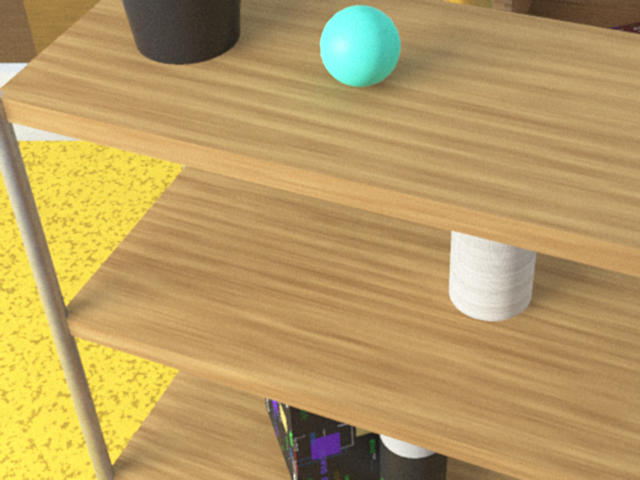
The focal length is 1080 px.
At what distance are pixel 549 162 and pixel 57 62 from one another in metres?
0.27

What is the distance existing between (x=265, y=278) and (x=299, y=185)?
0.604 feet

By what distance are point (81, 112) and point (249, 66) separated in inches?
3.55

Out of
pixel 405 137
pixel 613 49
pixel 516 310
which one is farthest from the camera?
pixel 516 310

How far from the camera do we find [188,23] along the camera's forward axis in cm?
55.0

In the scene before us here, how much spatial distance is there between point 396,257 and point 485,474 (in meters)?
0.18

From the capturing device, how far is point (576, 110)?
1.706 feet

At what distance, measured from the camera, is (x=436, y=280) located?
67.0 centimetres

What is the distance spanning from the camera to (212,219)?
0.72m

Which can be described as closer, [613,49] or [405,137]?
[405,137]

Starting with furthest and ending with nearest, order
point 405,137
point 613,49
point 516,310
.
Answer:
point 516,310
point 613,49
point 405,137

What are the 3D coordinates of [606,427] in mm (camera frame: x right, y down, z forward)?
(154, 101, 578)

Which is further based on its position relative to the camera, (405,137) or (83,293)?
(83,293)

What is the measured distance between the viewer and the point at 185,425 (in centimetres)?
80.1

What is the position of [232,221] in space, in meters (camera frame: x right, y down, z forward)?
(-0.059, -0.012, 0.722)

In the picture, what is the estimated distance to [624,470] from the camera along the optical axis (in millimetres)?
557

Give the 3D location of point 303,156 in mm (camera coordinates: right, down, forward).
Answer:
(-8, -39, 504)

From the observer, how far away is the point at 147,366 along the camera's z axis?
42.75 inches

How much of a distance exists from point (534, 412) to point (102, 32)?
317 mm

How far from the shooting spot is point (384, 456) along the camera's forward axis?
0.69 meters

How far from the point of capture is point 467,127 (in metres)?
0.51

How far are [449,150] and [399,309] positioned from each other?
0.569ft
